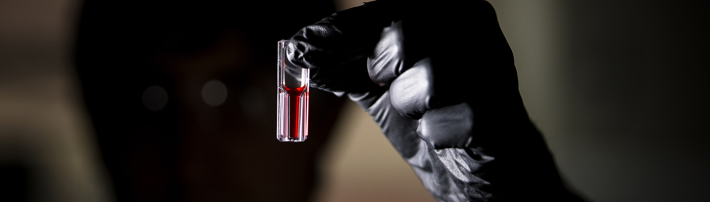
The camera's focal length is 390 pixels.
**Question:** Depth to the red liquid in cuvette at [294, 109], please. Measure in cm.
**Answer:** Around 17.1 cm.

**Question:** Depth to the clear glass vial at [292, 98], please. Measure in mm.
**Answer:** Around 170 mm.

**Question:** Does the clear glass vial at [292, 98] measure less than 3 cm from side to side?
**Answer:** Yes.

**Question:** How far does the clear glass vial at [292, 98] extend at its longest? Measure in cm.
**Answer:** My estimate is 4.4 cm.

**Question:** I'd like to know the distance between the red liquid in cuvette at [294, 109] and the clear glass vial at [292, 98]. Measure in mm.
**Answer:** That's roughly 5 mm.

